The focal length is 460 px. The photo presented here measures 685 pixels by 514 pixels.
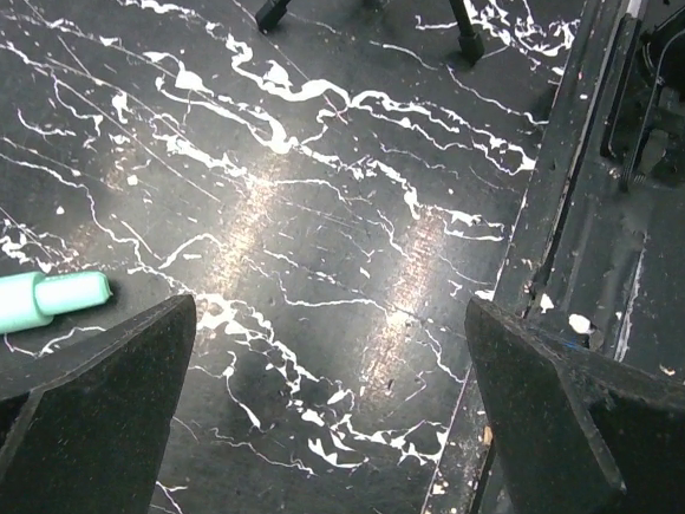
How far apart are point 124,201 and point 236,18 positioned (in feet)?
0.509

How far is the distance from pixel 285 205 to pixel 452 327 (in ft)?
0.465

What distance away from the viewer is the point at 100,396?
0.294 feet

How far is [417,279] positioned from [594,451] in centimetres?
24.2

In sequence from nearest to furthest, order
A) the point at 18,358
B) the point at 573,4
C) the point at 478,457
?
1. the point at 18,358
2. the point at 478,457
3. the point at 573,4

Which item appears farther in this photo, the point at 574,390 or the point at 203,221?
the point at 203,221

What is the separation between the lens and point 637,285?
341 millimetres

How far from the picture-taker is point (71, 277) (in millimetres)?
267

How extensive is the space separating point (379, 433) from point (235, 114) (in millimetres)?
235

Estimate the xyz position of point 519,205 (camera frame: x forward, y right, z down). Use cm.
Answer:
(33.9, 12.9, -3.8)

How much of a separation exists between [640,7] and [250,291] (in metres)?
0.394

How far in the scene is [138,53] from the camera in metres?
0.317

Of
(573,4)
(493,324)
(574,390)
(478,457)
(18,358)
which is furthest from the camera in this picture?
(573,4)

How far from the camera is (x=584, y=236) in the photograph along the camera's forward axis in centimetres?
34.6

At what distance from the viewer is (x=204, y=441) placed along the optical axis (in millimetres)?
284

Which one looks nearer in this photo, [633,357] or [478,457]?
[478,457]

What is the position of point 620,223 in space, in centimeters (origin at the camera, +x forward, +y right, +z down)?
(35.1, 21.1, -2.5)

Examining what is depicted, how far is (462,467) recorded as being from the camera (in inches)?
12.07

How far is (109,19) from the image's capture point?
318mm

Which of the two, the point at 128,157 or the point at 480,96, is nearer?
the point at 128,157

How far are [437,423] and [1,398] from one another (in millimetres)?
279

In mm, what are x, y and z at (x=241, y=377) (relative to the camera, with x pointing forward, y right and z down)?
(293, -64, 76)

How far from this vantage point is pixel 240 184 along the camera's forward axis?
1.024 ft
